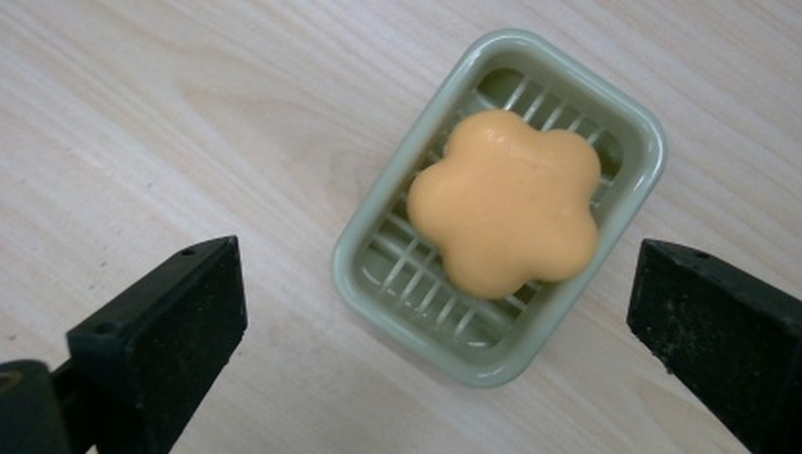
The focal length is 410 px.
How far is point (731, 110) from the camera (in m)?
0.181
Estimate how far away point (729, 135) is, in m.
0.181
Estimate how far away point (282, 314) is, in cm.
19.1
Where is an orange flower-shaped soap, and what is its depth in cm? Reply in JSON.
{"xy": [500, 201], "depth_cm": 13.1}
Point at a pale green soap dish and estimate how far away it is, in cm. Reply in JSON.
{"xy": [479, 337], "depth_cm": 16.7}
